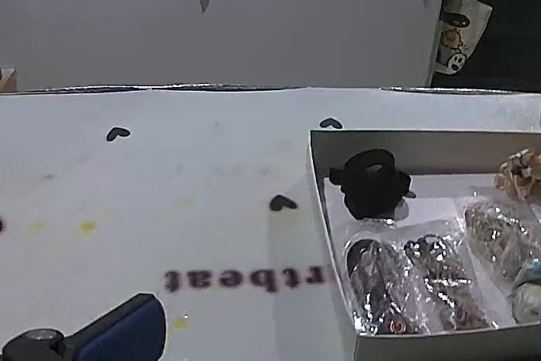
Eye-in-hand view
> Which side edge of the image, left or right, would the shallow white box located at (x=515, y=342) reach first if pushed sideways along the shortest route out?
right
> If the photo were rotated 90 degrees counterclockwise, would the black scrunchie located at (x=373, y=182) appear above or below the tan scrunchie located at (x=534, y=172)?
below
> Should the operator aim the camera further right or left to frame the shallow white box located at (x=515, y=342) in the middle?
right
